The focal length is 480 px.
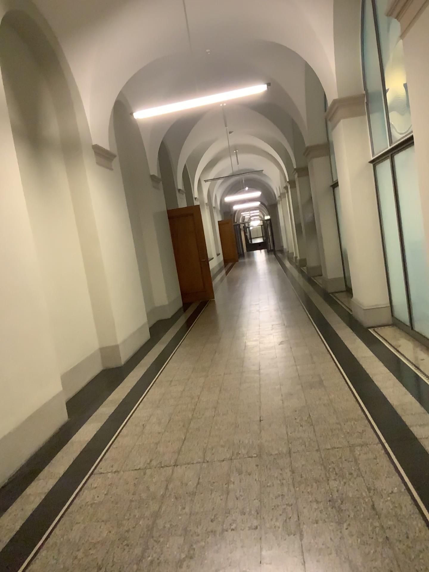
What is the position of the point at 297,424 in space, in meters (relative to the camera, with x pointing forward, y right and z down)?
(3.66, 0.63, 1.08)

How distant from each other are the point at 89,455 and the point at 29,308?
139 cm

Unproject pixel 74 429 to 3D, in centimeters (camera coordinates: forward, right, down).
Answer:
(425, -127, 129)

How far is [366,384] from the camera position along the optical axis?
4.27 metres

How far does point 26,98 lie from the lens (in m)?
4.70

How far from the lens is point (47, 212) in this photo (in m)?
4.87

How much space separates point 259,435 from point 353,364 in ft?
5.63

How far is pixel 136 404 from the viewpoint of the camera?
4629 millimetres

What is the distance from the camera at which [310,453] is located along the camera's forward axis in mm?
3174

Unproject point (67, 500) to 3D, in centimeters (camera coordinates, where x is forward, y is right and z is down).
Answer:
(306, -95, 139)

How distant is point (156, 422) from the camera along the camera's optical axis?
412 cm

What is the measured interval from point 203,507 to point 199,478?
0.34 meters

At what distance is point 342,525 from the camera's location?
7.84 ft

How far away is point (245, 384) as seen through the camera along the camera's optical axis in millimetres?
4738

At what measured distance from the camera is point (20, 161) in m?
4.34

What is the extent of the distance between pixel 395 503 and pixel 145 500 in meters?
1.44

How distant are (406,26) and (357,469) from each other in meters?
3.10
